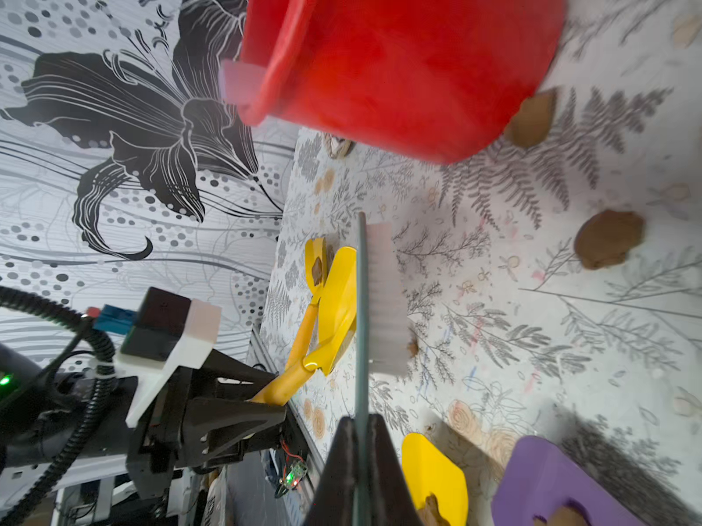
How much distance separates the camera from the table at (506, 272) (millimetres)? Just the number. 216
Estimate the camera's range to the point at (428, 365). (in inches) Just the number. 11
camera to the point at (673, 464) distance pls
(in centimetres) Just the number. 13
